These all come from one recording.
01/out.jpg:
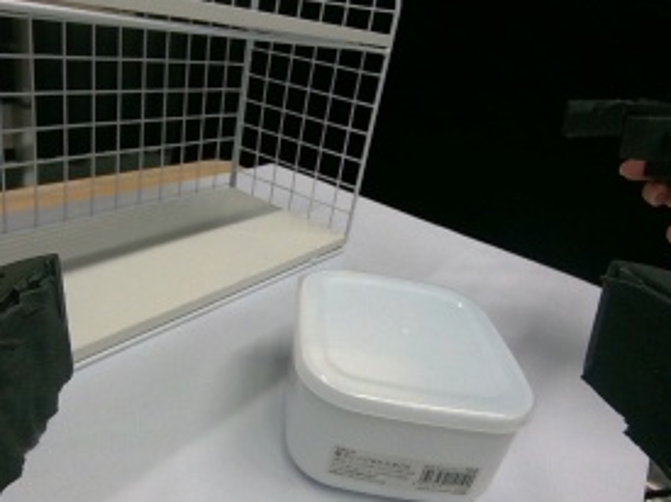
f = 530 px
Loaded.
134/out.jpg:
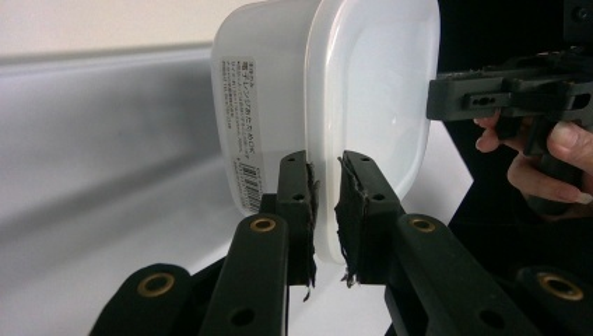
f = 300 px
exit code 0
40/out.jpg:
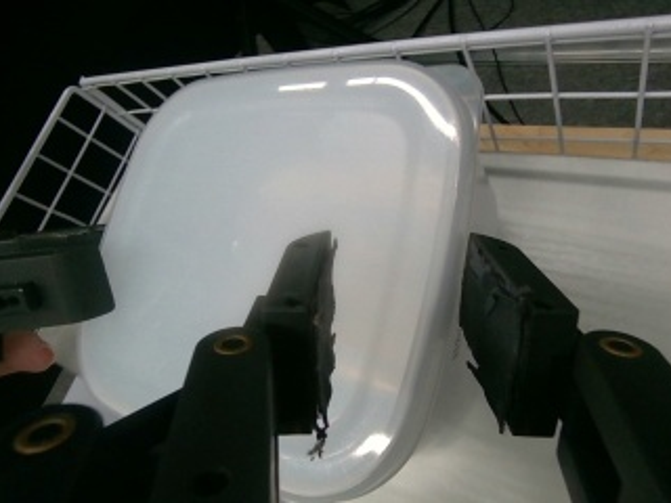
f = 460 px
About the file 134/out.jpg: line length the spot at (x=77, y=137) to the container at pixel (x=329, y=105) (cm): 15.1
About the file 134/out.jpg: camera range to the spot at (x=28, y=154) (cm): 15.2
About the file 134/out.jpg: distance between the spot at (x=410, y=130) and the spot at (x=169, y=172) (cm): 15.2
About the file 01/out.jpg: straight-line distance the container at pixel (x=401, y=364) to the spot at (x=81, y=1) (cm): 21.3
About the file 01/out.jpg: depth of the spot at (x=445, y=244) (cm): 59.6
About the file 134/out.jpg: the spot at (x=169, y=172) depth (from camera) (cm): 19.3
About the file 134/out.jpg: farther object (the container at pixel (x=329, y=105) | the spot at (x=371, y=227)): container at pixel (x=329, y=105)
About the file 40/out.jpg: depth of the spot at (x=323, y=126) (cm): 14.8
